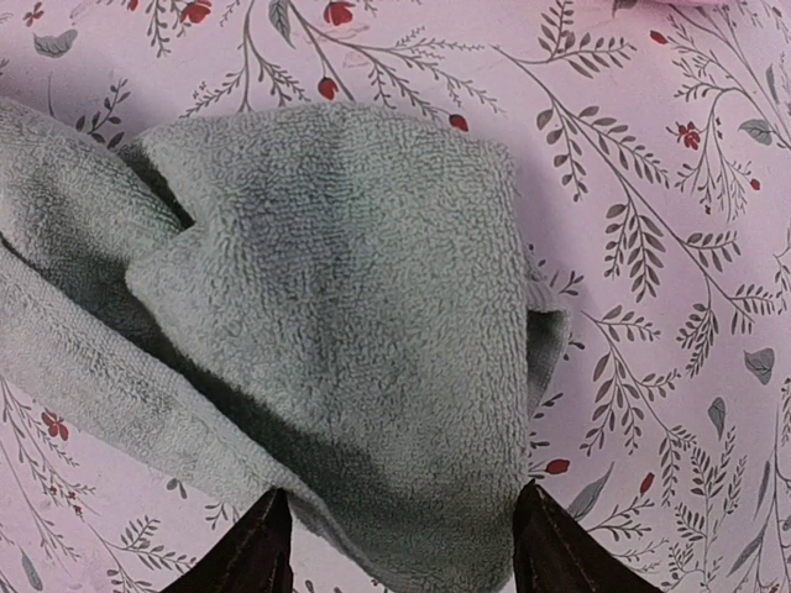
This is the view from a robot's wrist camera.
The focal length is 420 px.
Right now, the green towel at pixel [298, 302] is 0.056 metres from the gripper tips.
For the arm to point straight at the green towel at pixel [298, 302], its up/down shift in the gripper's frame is 0.047 metres up.
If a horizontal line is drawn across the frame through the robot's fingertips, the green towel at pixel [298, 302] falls above it.
